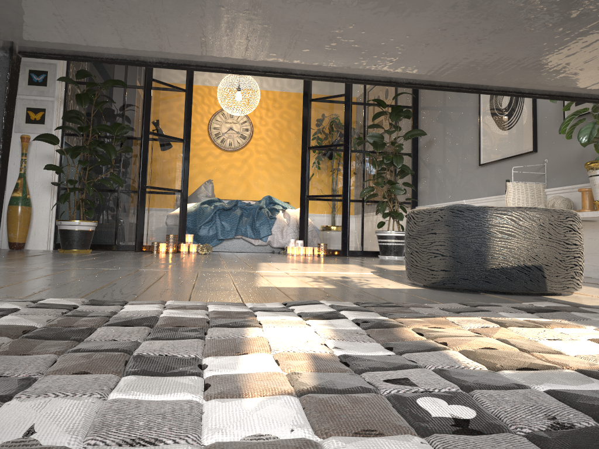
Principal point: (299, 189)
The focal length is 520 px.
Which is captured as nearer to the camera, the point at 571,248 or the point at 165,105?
the point at 571,248

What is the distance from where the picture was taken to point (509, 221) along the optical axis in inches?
76.5

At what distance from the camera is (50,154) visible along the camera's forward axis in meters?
5.31

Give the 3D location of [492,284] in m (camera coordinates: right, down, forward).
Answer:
(0.72, 0.36, 1.94)

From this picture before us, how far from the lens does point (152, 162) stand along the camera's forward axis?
5276mm

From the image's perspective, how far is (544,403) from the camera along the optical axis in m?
0.57

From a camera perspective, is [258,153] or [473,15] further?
[258,153]

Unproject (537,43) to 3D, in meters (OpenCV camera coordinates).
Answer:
(0.31, -0.19, 0.67)

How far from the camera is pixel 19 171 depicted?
5.24 m

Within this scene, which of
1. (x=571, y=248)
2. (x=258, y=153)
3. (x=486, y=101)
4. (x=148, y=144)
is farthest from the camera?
(x=258, y=153)

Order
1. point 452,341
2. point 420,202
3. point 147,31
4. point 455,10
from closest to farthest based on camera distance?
point 455,10, point 147,31, point 452,341, point 420,202

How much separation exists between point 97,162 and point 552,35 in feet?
15.7

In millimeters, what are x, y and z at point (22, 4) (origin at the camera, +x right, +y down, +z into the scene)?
(-321, -214, 600)

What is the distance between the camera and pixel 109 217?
5497 mm

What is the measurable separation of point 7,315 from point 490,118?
4246mm

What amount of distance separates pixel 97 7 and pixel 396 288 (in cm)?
177

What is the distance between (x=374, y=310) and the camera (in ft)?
4.25

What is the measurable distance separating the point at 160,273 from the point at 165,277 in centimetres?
27

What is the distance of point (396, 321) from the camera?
113cm

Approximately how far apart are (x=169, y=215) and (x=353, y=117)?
7.75ft

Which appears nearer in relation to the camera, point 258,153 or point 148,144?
point 148,144

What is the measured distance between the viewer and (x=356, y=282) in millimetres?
2376

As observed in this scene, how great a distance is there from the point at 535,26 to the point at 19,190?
5274 mm
